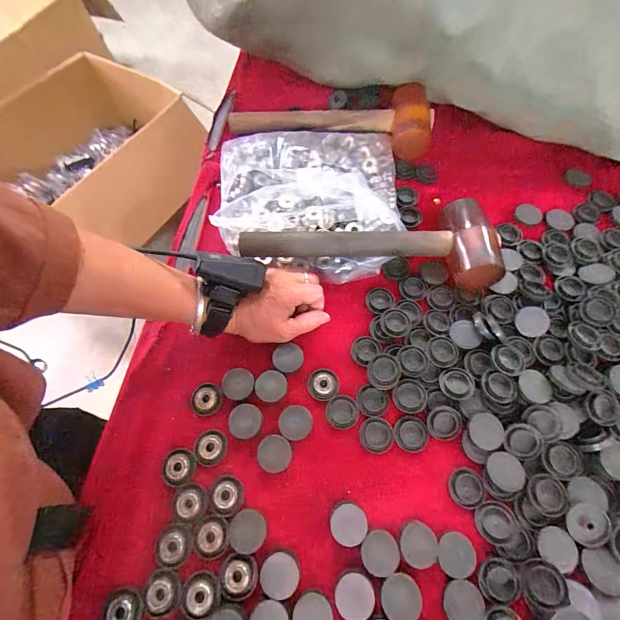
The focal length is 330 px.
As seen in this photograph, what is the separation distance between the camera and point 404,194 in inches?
17.59

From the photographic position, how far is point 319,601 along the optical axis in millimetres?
277

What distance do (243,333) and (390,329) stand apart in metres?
0.160

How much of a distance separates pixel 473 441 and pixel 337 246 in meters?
0.240

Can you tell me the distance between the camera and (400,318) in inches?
14.55

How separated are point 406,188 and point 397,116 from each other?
4.09 inches

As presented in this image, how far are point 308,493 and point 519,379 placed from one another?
0.231 metres

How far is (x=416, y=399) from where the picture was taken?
1.090 ft

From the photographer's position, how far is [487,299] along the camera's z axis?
37.3 cm

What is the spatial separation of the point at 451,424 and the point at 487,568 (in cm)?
11.6

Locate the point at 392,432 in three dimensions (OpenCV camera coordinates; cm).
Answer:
(8.3, 12.1, 32.8)

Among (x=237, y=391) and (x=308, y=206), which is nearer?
(x=237, y=391)

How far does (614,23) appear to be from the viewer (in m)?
0.345

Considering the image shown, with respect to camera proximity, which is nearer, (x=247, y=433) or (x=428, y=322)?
(x=247, y=433)

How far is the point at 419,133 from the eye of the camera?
460 mm

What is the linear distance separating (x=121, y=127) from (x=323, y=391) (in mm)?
1478

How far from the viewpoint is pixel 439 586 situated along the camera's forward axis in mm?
279

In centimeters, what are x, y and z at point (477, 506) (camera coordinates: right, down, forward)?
(15.5, 18.0, 30.3)

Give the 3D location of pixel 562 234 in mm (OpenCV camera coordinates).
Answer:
(320, -96, 408)

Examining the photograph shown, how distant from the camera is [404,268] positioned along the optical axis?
388 mm

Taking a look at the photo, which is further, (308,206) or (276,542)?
(308,206)
